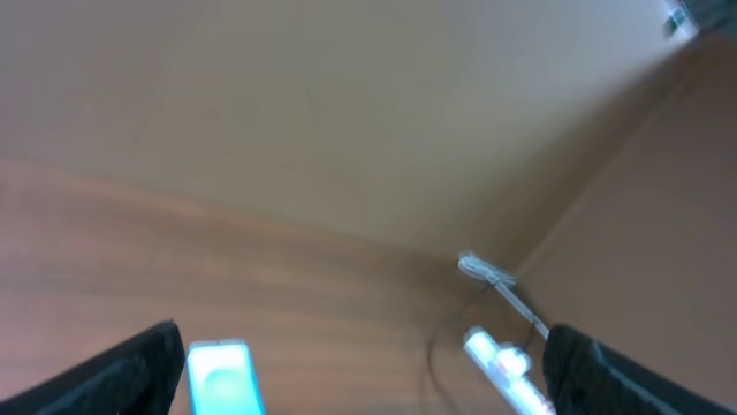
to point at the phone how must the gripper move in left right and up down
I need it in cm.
left: 15.6, then down: 27.4
